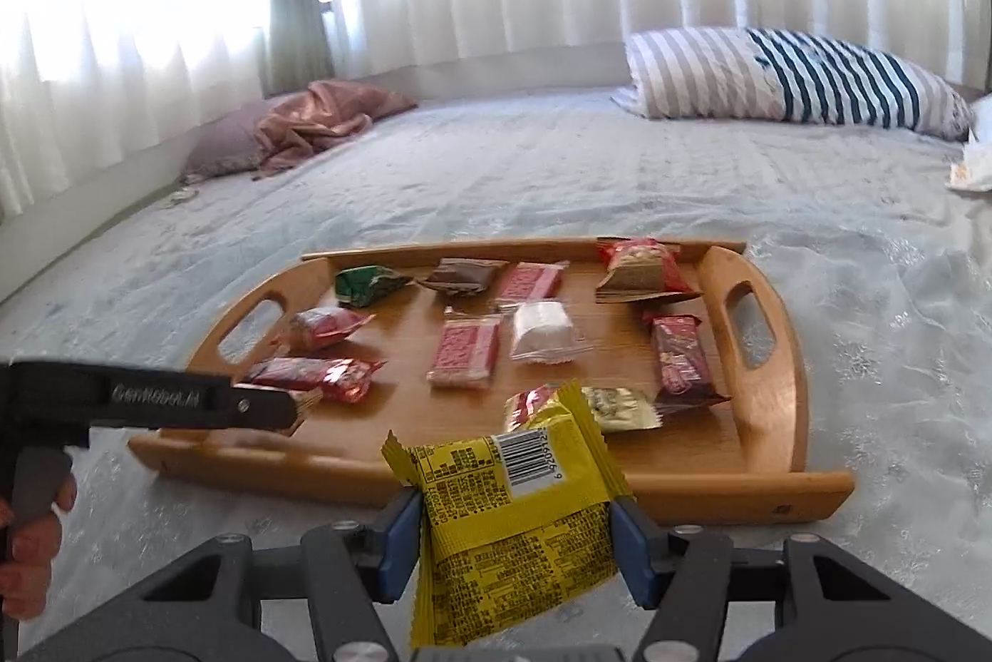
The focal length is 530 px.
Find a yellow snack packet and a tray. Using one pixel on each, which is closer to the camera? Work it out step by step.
Yellow snack packet: pixel (518, 539), depth ≈ 13.1 cm
Tray: pixel (708, 459), depth ≈ 22.9 cm
Compare the depths: 13.1 < 22.9
Answer: yellow snack packet
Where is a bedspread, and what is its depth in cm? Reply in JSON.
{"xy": [942, 314], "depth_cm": 29.8}
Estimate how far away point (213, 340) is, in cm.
31.4
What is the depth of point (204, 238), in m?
0.644
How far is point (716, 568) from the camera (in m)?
0.078
